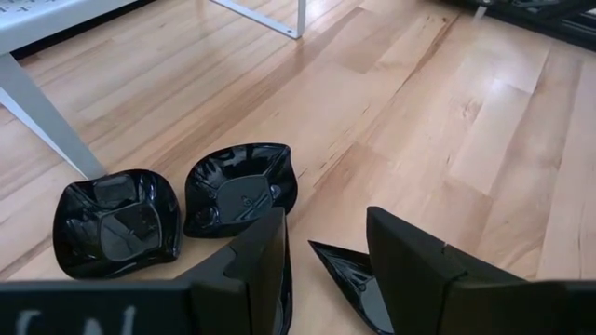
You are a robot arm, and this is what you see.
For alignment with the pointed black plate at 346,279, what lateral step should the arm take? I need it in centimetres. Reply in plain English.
Roughly 2.3 centimeters right.
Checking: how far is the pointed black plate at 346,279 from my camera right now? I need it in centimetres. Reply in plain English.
21.7 centimeters or so.
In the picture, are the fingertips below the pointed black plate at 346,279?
No.
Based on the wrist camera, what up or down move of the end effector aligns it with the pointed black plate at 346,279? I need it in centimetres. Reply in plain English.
Looks like 9.2 centimeters down.
